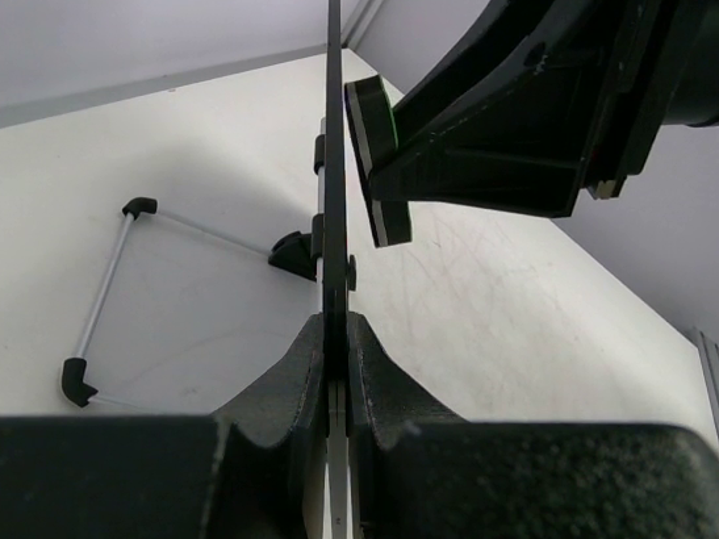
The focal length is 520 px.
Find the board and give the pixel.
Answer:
(334, 141)

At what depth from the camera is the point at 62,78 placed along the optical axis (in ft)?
1.32

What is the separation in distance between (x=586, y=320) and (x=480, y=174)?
51.8 centimetres

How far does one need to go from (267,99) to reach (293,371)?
51.9 centimetres

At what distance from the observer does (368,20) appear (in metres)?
0.83

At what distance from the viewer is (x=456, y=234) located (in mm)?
598

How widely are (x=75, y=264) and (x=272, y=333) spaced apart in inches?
5.27

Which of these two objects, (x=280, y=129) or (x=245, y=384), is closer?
(x=245, y=384)

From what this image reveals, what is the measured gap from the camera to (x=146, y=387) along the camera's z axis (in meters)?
0.28

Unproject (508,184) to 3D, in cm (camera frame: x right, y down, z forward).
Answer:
(5.8, -3.3, 20.0)

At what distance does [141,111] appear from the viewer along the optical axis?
428 mm

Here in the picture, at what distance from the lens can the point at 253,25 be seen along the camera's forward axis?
1.944ft

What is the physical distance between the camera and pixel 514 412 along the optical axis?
44.3 cm

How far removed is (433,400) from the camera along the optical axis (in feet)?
0.27

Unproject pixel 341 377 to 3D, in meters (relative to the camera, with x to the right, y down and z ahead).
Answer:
(-0.005, 0.025, 0.115)

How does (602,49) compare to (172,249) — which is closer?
(602,49)

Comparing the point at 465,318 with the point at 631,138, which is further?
the point at 465,318

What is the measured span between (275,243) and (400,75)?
22.40 inches
